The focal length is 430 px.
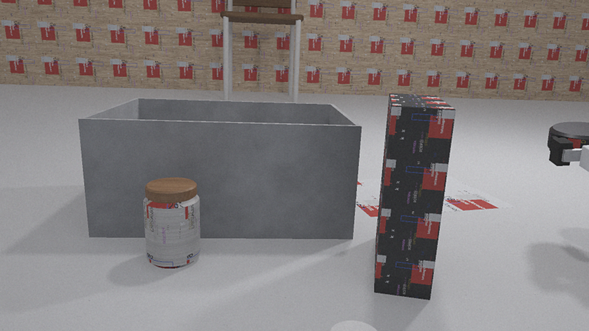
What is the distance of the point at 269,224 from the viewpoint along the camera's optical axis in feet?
2.026

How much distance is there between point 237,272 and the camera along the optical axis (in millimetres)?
526

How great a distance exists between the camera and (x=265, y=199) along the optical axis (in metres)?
0.607

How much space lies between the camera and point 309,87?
290.0cm

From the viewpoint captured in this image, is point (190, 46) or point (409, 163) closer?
point (409, 163)

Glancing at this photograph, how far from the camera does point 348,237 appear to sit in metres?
0.631

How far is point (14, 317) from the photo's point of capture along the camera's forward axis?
0.423 metres

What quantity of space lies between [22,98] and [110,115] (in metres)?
1.750

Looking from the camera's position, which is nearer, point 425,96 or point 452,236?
point 425,96

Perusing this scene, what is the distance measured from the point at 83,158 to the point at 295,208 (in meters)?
0.298

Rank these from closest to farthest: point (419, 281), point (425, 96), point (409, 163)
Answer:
1. point (409, 163)
2. point (419, 281)
3. point (425, 96)

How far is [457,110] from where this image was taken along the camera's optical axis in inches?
89.15

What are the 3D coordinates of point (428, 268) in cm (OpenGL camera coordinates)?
(14.9, -11.5, -47.1)

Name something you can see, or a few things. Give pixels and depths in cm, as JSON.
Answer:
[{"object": "box", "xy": [412, 194], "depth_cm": 45.4}, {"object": "jar", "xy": [171, 222], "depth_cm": 50.6}]

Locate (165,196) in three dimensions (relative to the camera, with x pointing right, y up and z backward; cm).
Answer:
(-15.2, -3.6, -49.9)

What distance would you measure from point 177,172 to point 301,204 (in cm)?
17.9

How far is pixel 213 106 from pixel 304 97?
184.9 cm

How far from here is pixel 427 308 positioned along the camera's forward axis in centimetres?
46.4
